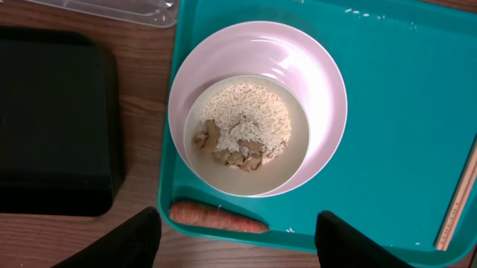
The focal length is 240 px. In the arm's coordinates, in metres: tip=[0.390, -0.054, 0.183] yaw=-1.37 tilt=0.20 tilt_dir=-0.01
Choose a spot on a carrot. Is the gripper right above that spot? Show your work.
Carrot: at (218, 217)
Spot straight below the gripper: (231, 129)
Offset right in the picture ≈ -0.017 m
Offset up in the picture ≈ -0.112 m
Picture right, in the arm's axes = (cos(yaw), sin(yaw)) = (cos(-1.37), sin(-1.37)) = (0.199, -0.980)
Picture up, in the arm's axes = (-sin(yaw), cos(yaw)) = (0.980, 0.199)
Move = offset right × picture right + offset up × picture up = -0.017 × (0.199, -0.980) + (-0.112) × (0.980, 0.199) = (-0.113, -0.006) m
Goal = tip + move = (0.390, -0.054) + (-0.113, -0.006) = (0.277, -0.060) m
Distance to move = √((-0.113)² + (-0.006)²) = 0.113 m
Lined up (within 0.02 m)? 0.113 ≥ 0.02, so no
